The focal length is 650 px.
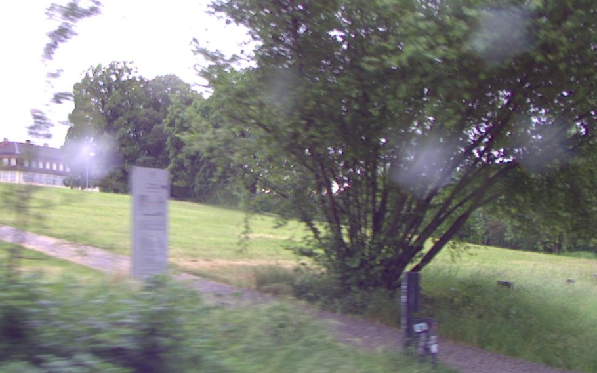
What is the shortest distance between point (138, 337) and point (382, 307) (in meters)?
6.68

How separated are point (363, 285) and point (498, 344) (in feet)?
7.73

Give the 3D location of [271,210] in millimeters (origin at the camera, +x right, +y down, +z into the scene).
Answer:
(-535, 444, 12961)

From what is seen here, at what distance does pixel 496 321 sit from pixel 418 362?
407 centimetres

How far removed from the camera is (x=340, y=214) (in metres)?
12.4

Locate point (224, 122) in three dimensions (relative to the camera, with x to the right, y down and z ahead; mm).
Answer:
(-1410, -1171, 12531)

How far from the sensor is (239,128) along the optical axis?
1252 cm

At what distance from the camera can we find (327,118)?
950 cm

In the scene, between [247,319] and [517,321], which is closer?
[247,319]

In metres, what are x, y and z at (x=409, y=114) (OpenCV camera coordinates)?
(1.53, -0.97, 10.08)

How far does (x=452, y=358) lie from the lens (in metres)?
8.21

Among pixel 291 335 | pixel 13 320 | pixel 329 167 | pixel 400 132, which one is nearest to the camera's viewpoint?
pixel 13 320

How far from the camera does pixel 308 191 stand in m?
12.7

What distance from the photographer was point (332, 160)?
37.5 ft

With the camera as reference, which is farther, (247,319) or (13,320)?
(247,319)

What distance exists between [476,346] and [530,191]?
289cm

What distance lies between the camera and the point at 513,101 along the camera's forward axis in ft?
30.1

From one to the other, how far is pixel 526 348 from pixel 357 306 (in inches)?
95.4

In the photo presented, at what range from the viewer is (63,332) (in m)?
4.68

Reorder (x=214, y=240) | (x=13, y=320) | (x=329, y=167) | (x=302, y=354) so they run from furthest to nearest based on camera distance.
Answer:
(x=214, y=240) > (x=329, y=167) > (x=302, y=354) > (x=13, y=320)

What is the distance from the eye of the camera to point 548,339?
11423mm

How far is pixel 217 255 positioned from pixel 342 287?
4840mm

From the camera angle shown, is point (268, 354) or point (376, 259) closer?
point (268, 354)
